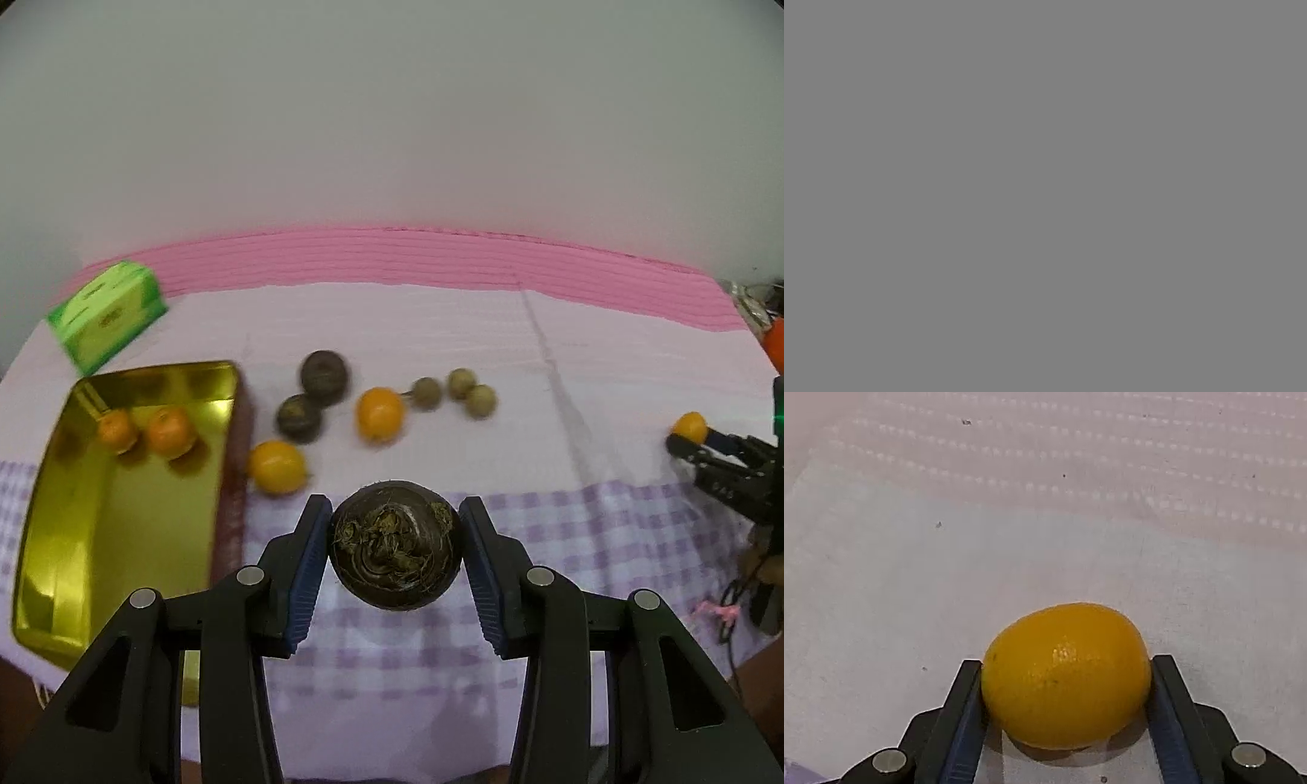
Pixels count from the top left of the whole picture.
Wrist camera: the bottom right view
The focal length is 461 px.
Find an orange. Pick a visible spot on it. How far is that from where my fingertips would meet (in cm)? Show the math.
Where the fingertips would meet: pixel (1069, 681), depth ~ 12.9 cm
Orange: pixel (1068, 676), depth ~ 9.8 cm
Forward = object depth - fingertip depth = 9.8 - 12.9 = -3.1 cm
Right of the fingertips ~ -0.1 cm
Down from the fingertips ~ -1.0 cm
Straight-line distance = sqrt(forward**2 + right**2 + down**2) = sqrt((-3.1)**2 + (-0.1)**2 + (-1.0)**2) = 3.3 cm
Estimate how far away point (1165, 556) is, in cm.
15.5
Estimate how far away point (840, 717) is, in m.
0.119
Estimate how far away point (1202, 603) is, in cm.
14.1
